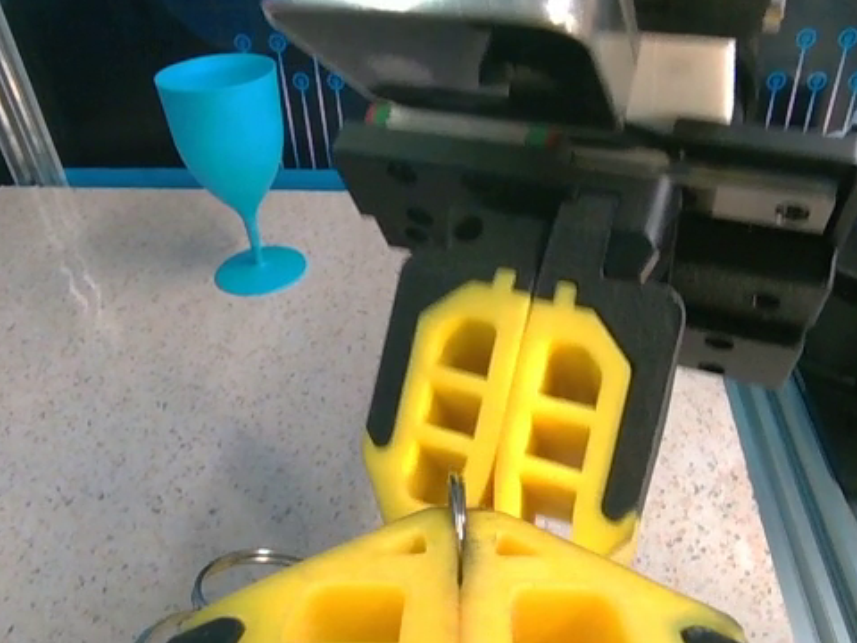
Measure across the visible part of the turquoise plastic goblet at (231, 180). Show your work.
Actual size: about 18.2 cm
Endpoints: (213, 56), (249, 295)
Size in the image = sqrt((249 - 213)^2 + (295 - 56)^2) = 242 px
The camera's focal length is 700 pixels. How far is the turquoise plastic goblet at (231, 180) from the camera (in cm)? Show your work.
Distance = focal length * actual size / size in the image = 700 * 18.2 / 242 = 52.6 cm
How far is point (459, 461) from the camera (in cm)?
12.3
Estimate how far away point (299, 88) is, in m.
0.714
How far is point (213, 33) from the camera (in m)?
0.696
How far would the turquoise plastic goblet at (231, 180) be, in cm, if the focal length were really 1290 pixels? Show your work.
Distance = focal length * actual size / size in the image = 1290 * 18.2 / 242 = 97.0 cm
